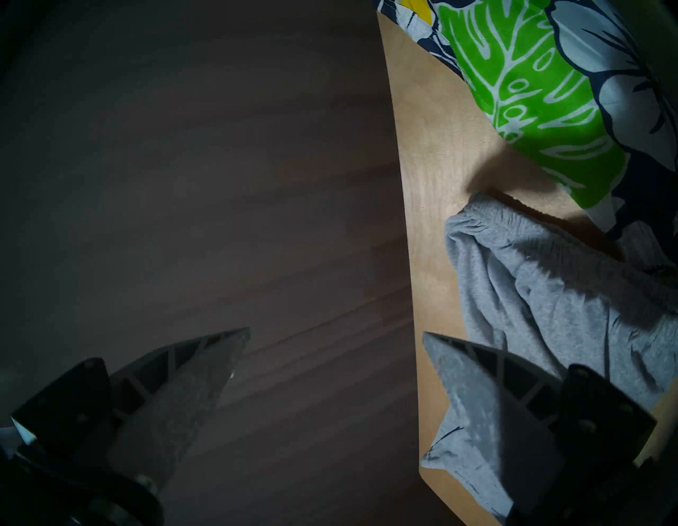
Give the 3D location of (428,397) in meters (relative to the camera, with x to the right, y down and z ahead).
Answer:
(0.136, 0.197, 0.356)

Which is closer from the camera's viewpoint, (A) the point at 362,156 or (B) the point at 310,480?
(A) the point at 362,156

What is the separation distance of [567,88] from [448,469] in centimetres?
44.6

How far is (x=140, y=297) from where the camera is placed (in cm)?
63.2

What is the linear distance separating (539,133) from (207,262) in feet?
2.416

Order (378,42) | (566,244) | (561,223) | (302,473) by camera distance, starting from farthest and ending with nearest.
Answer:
(302,473)
(378,42)
(561,223)
(566,244)

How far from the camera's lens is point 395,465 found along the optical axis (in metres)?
1.345

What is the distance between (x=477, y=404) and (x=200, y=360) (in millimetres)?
86

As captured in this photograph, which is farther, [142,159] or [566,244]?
[142,159]

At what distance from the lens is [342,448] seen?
1.095 m

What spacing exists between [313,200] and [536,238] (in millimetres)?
685

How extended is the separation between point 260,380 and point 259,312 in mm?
245

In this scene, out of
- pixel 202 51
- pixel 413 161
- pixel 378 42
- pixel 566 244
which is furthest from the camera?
pixel 378 42

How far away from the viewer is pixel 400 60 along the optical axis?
21.0 cm

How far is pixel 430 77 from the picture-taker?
191mm

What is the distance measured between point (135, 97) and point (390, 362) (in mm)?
1225

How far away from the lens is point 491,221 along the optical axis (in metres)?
0.172

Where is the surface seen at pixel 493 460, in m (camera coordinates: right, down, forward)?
(0.045, 0.056, 0.061)

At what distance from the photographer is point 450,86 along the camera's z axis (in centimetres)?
18.0

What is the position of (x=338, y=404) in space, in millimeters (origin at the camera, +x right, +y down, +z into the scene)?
(14, 580, 1014)

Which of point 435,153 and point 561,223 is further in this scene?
point 435,153

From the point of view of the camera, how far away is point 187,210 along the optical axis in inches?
25.01

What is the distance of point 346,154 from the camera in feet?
2.586
